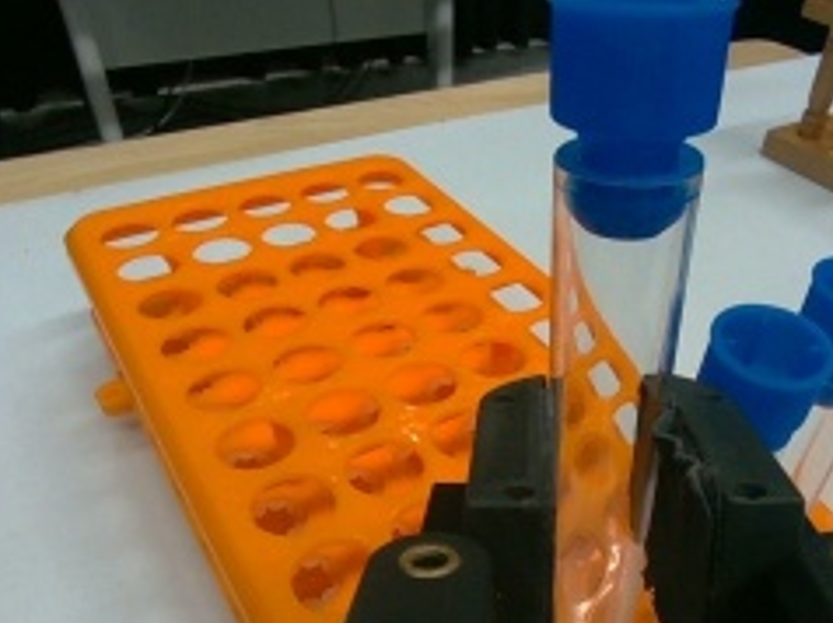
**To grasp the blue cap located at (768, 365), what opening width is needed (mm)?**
The width across the blue cap located at (768, 365) works out to 14 mm.

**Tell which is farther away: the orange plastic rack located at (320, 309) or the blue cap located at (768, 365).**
Seen from the camera, of the orange plastic rack located at (320, 309) and the blue cap located at (768, 365) the further one is the orange plastic rack.

